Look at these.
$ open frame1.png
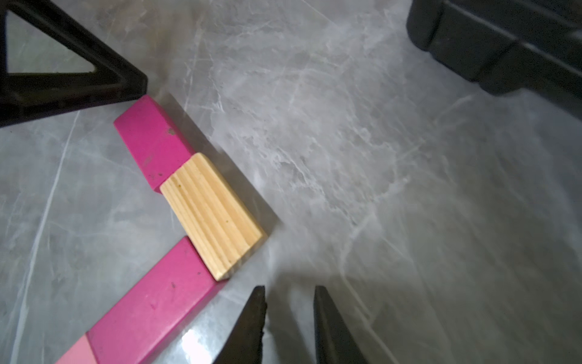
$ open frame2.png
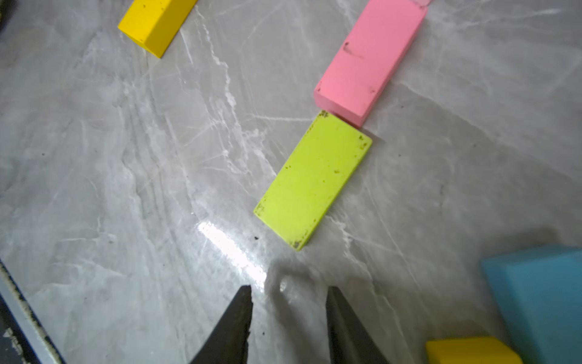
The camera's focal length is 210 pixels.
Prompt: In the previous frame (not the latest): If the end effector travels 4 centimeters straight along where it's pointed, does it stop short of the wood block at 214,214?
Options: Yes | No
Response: No

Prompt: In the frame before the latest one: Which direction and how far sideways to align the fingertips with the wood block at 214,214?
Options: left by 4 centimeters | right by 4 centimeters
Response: left by 4 centimeters

